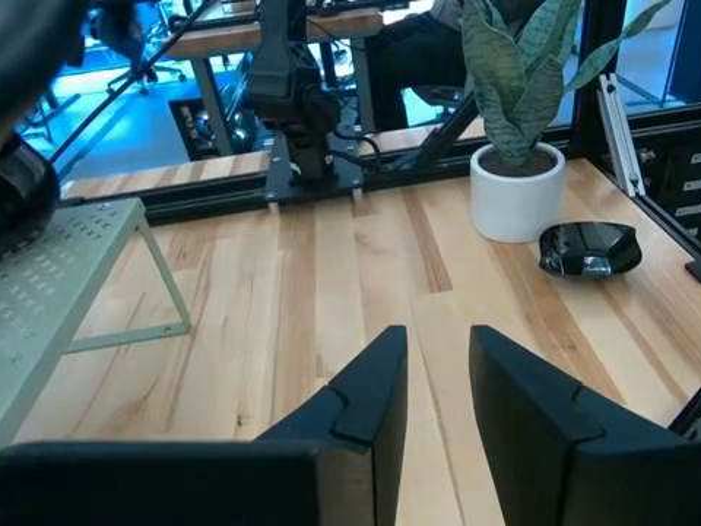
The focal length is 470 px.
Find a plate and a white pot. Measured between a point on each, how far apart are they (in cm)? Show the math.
Plate: at (587, 247), depth ≈ 42.8 cm
White pot: at (519, 192), depth ≈ 45.8 cm
Offset in the image plane ≈ 7.7 cm
Depth offset = 45.8 - 42.8 = 3.0 cm
Straight-line distance = √(offset in the image plane² + depth offset²) = √(7.7² + 3.0²) = 8.3 cm
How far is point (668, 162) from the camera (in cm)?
64.4
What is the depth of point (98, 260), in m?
0.302
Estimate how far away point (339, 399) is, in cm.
7.0
